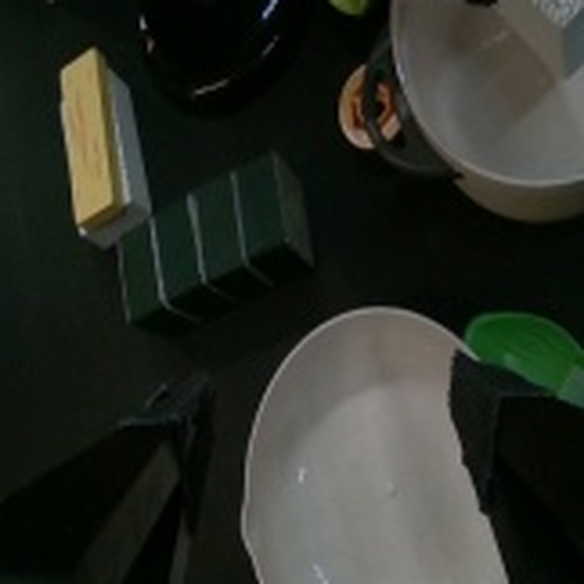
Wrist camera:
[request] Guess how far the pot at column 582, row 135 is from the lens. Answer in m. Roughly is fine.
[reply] That's 0.25 metres.
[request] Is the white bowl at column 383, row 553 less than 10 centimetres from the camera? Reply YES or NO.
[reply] NO
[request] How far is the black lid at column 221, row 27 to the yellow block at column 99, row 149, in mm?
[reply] It's about 85 millimetres.
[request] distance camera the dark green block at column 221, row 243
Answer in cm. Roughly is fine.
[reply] It's roughly 27 centimetres from the lens.
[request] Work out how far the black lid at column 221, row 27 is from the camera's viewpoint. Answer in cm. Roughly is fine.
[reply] The depth is 32 centimetres.
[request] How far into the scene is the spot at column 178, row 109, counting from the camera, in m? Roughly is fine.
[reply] Estimated at 0.34 metres.
